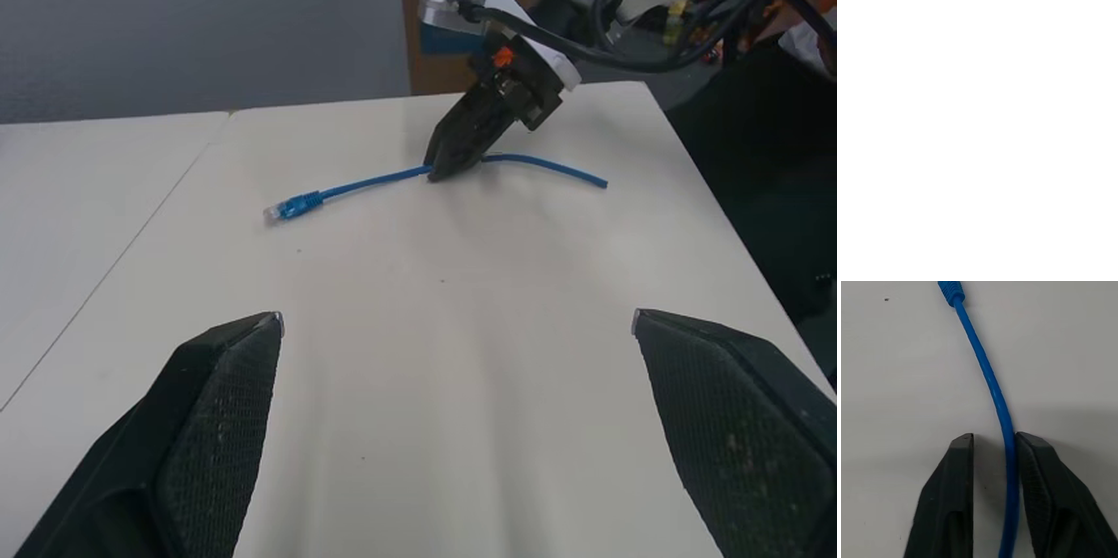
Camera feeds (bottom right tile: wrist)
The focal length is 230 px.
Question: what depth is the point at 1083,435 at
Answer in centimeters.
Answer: 10.3 centimeters

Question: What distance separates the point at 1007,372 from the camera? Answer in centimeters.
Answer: 11.3 centimeters

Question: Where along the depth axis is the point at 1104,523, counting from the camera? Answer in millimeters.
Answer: 61 millimeters

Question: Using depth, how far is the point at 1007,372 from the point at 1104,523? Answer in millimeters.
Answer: 76 millimeters

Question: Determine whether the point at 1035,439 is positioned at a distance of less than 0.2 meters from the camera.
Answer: Yep

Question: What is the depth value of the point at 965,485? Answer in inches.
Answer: 2.5 inches

